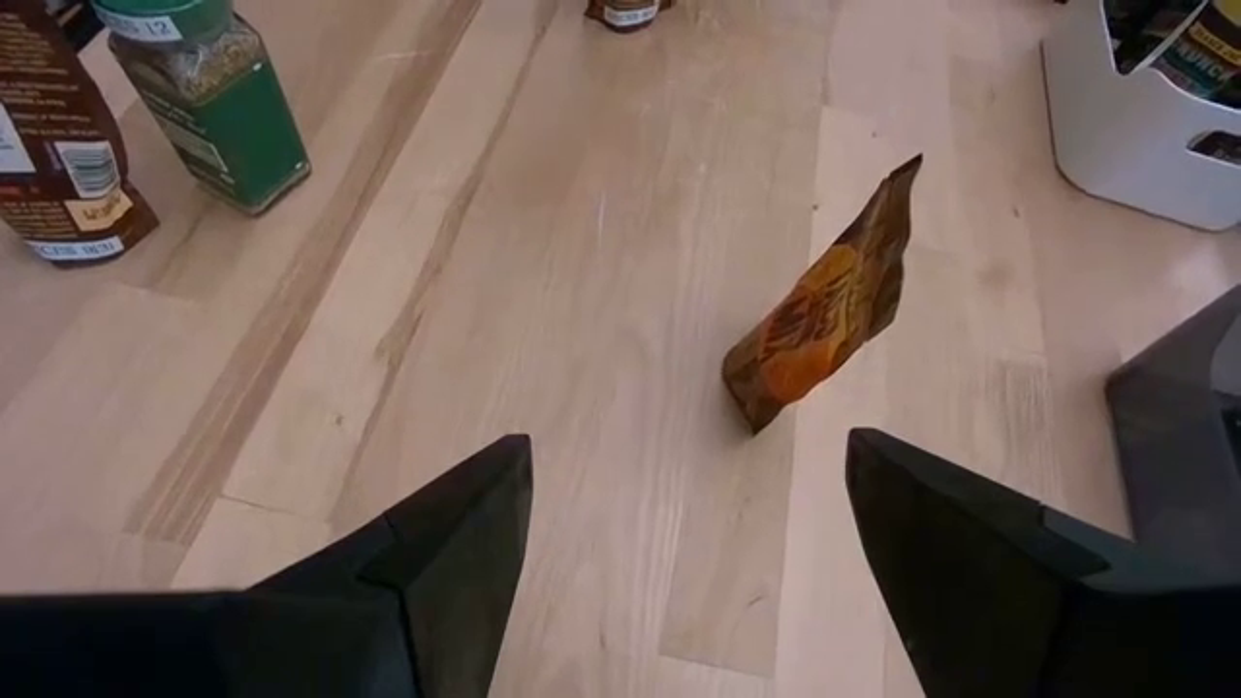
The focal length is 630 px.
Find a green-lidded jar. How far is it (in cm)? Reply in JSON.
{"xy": [187, 47], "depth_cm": 23.4}
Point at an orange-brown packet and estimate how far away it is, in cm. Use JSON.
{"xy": [838, 309], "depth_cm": 23.7}
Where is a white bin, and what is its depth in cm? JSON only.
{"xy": [1127, 119], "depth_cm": 37.3}
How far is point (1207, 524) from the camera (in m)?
0.264
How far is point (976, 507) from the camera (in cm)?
7.5
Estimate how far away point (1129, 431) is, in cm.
31.4
